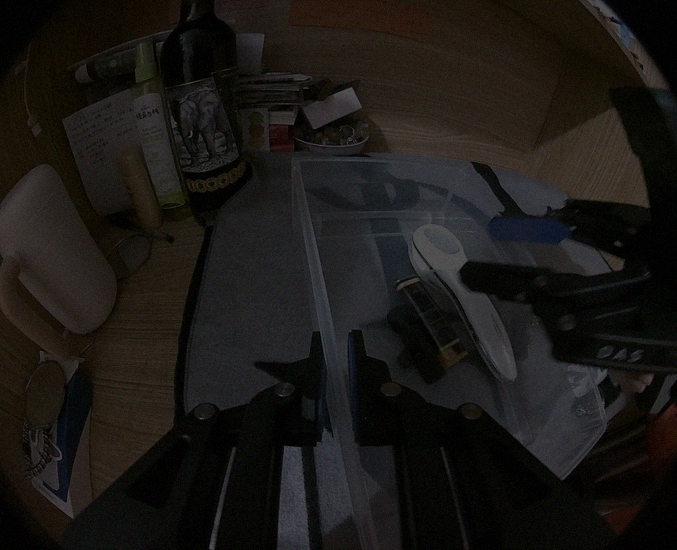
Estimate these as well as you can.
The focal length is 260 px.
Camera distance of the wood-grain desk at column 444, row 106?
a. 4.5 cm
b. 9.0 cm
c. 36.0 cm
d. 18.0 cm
c

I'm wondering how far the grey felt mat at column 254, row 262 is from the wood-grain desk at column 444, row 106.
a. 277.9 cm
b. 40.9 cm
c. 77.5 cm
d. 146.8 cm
b

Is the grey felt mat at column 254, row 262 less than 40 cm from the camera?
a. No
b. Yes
b

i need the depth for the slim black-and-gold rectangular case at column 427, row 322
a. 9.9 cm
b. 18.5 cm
b

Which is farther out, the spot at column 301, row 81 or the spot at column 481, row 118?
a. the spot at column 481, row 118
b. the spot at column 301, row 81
a

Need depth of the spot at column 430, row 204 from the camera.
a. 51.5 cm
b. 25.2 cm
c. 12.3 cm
b

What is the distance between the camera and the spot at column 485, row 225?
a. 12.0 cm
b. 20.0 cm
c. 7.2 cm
b

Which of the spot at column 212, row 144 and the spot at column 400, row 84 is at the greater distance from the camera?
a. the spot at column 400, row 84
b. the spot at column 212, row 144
a

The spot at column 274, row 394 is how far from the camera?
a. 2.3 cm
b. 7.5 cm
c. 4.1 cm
b

